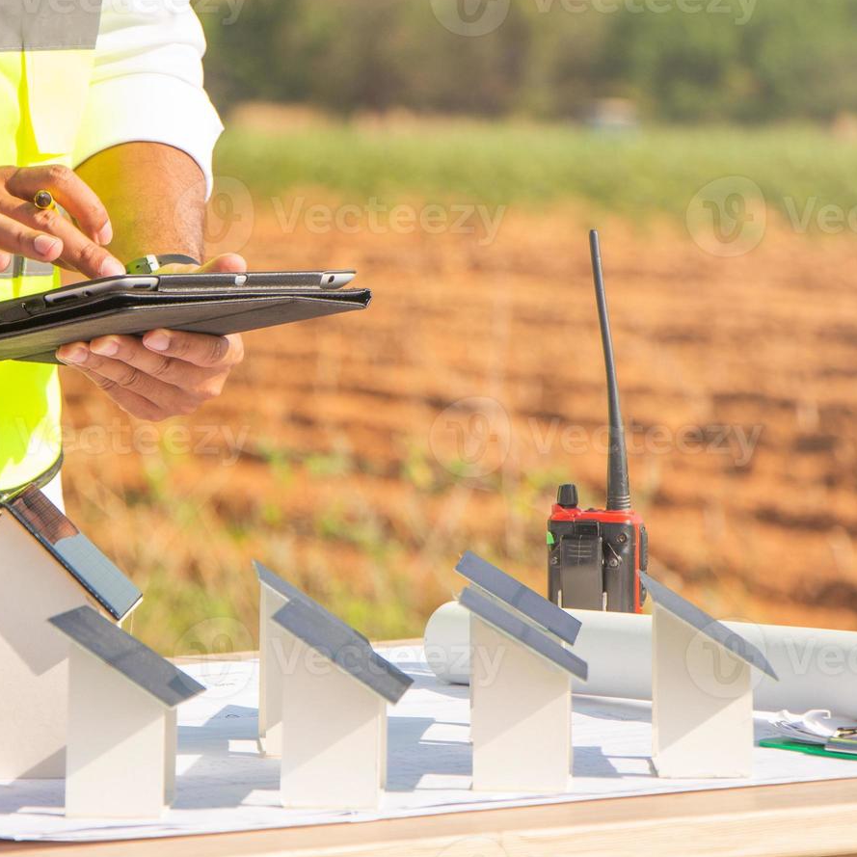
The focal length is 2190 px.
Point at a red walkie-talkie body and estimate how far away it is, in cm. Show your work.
Pixel: (596, 532)
Opposite edges: (596, 608), (599, 237)
Size in pixels = √((599 − 596)² + (608 − 237)²) = 371 px
Physical size ≈ 21.4 cm
Distance from the camera = focal length × physical size ÷ size in pixels = 2190 × 21.4 ÷ 371 = 126.3 cm
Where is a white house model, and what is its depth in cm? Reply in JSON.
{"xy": [9, 641], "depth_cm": 102.6}
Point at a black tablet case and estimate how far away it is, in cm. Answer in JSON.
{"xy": [91, 321], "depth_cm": 105.9}
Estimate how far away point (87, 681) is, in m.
0.961
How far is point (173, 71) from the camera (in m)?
1.549
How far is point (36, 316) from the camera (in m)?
1.053
